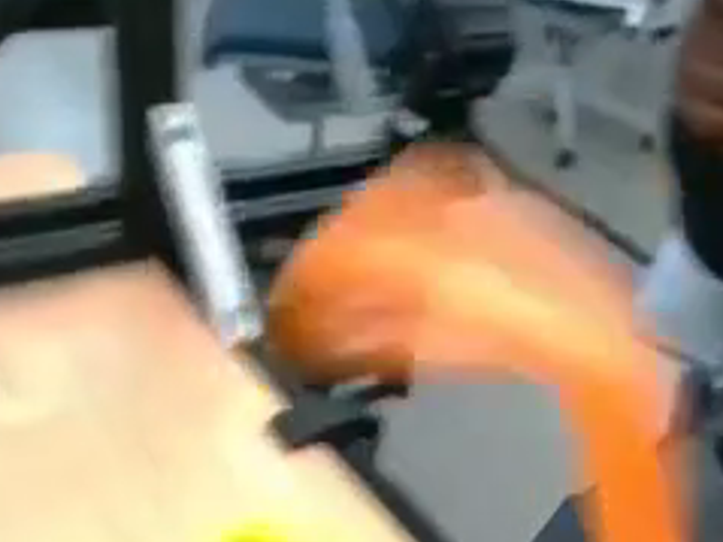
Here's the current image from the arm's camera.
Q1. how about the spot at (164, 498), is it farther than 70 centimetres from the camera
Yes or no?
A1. No

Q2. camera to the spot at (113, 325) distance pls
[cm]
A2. Depth: 61.0 centimetres.

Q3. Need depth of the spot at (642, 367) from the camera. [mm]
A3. That's 72 millimetres.

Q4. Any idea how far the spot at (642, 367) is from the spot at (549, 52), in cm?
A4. Approximately 337.7 centimetres.

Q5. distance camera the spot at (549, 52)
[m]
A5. About 3.309 metres from the camera.

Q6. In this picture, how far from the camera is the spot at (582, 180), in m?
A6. 2.879 metres, roughly.

